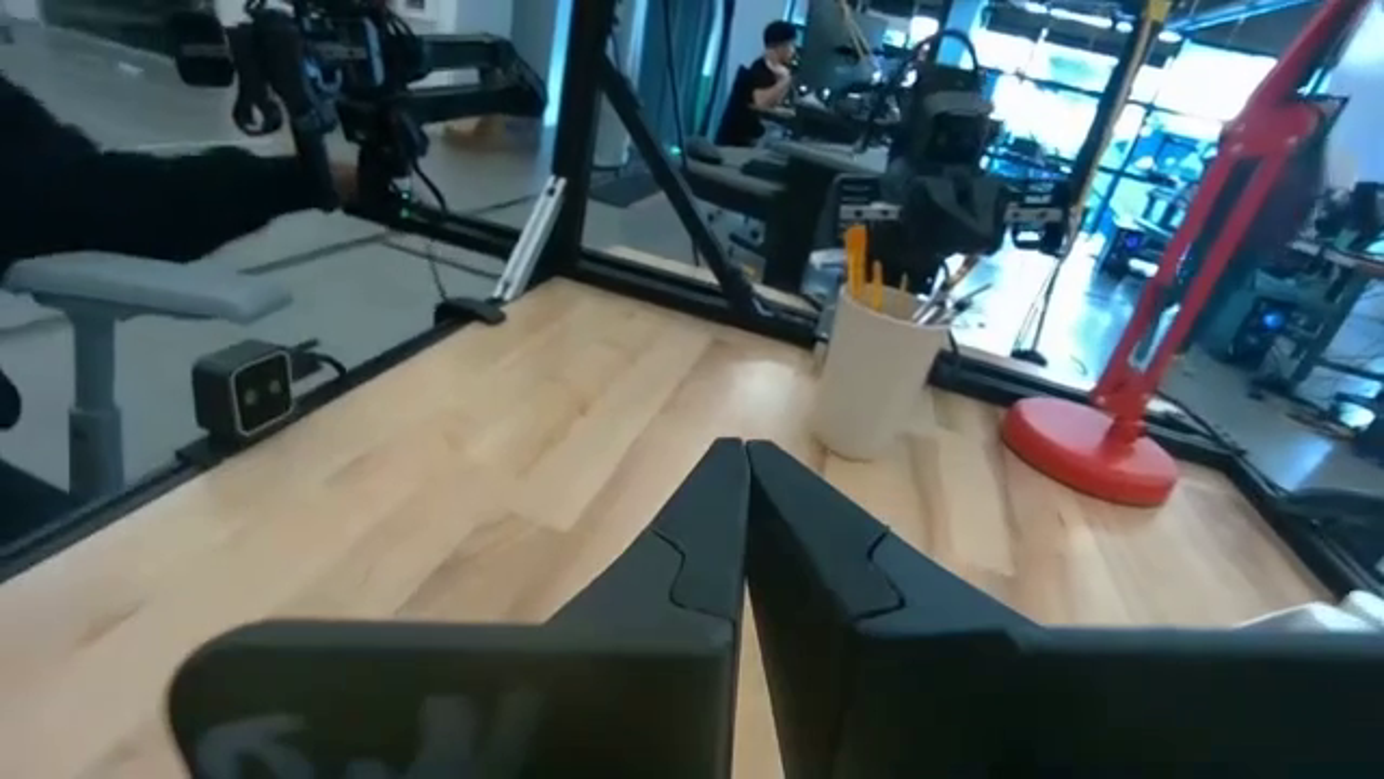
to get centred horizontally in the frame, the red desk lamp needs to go left.
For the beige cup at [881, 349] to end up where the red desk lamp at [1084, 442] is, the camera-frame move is 21.1 cm to the right, 7.4 cm down and 11.3 cm forward.
